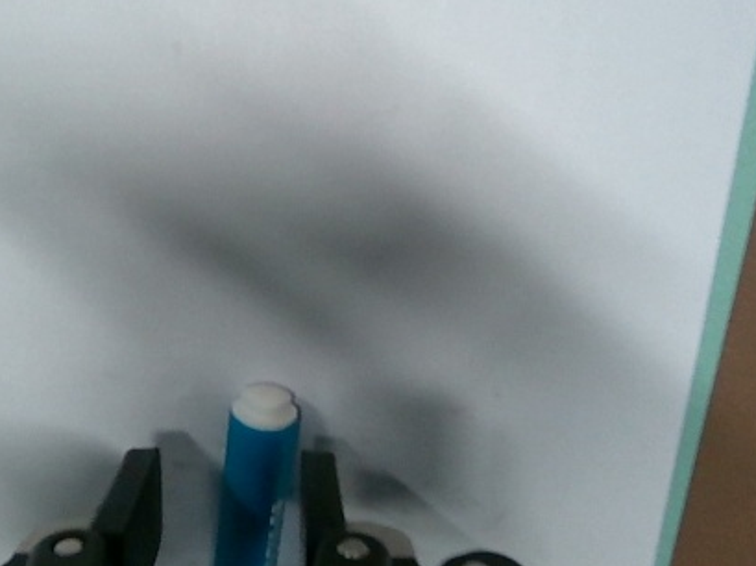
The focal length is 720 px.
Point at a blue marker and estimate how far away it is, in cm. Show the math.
Pixel: (254, 529)
Edges: (219, 528), (280, 535)
Size in pixels = √((280 - 219)² + (535 - 528)²) = 61 px
Physical size ≈ 1.4 cm
Depth = focal length × physical size / size in pixels = 720 × 1.4 / 61 = 16.5 cm
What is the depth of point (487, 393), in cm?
16.6
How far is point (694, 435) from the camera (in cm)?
16.5
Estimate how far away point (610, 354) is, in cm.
16.3
